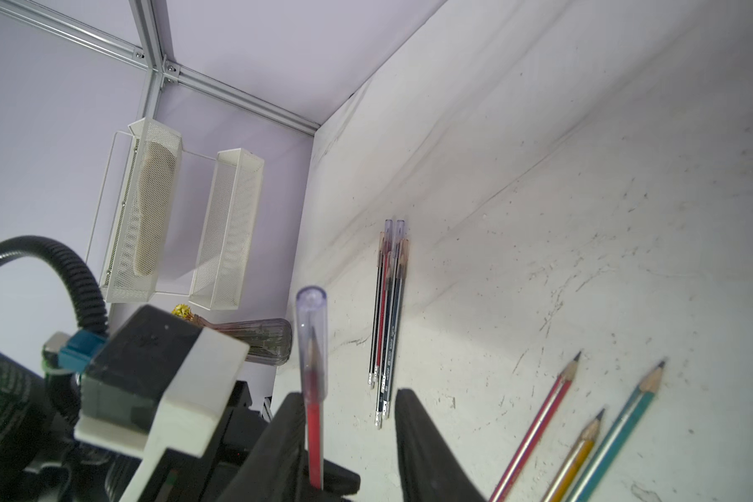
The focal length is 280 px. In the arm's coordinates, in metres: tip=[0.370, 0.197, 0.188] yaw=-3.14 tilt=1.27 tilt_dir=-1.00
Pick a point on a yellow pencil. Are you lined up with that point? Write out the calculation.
Yellow pencil: at (578, 454)
Where the gripper would land if lowered vertically: (594, 405)
Gap right in the picture ≈ -0.016 m
Gap up in the picture ≈ -0.024 m
Picture right, in the arm's axes = (cos(yaw), sin(yaw)) = (cos(-3.14), sin(-3.14)) = (-1.000, -0.002)
Picture up, in the arm's axes = (-sin(yaw), cos(yaw)) = (0.002, -1.000)
Move = gap right × picture right + gap up × picture up = -0.016 × (-1.000, -0.002) + (-0.024) × (0.002, -1.000) = (0.016, 0.024) m
Target = tip + move = (0.370, 0.197) + (0.016, 0.024) = (0.386, 0.221) m
Distance to move = √(0.016² + 0.024²) = 0.029 m
Lined up (within 0.02 m)? 0.029 ≥ 0.02, so no
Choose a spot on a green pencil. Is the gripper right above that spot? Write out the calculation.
Green pencil: at (640, 400)
Where the gripper would land if lowered vertically: (594, 405)
Gap right in the picture ≈ 0.022 m
Gap up in the picture ≈ 0.003 m
Picture right, in the arm's axes = (cos(yaw), sin(yaw)) = (cos(-3.14), sin(-3.14)) = (-1.000, -0.002)
Picture up, in the arm's axes = (-sin(yaw), cos(yaw)) = (0.002, -1.000)
Move = gap right × picture right + gap up × picture up = 0.022 × (-1.000, -0.002) + 0.003 × (0.002, -1.000) = (-0.022, -0.003) m
Target = tip + move = (0.370, 0.197) + (-0.022, -0.003) = (0.348, 0.194) m
Distance to move = √((-0.022)² + (-0.003)²) = 0.022 m
Lined up (within 0.02 m)? 0.022 ≥ 0.02, so no
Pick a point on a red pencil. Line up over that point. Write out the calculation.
Red pencil: at (564, 379)
Where the gripper would land if lowered vertically: (594, 405)
Gap right in the picture ≈ -0.010 m
Gap up in the picture ≈ 0.014 m
Picture right, in the arm's axes = (cos(yaw), sin(yaw)) = (cos(-3.14), sin(-3.14)) = (-1.000, -0.002)
Picture up, in the arm's axes = (-sin(yaw), cos(yaw)) = (0.002, -1.000)
Move = gap right × picture right + gap up × picture up = -0.010 × (-1.000, -0.002) + 0.014 × (0.002, -1.000) = (0.010, -0.014) m
Target = tip + move = (0.370, 0.197) + (0.010, -0.014) = (0.380, 0.183) m
Distance to move = √(0.010² + (-0.014)²) = 0.017 m
Lined up before the move (within 0.02 m)? 0.017 < 0.02, so yes
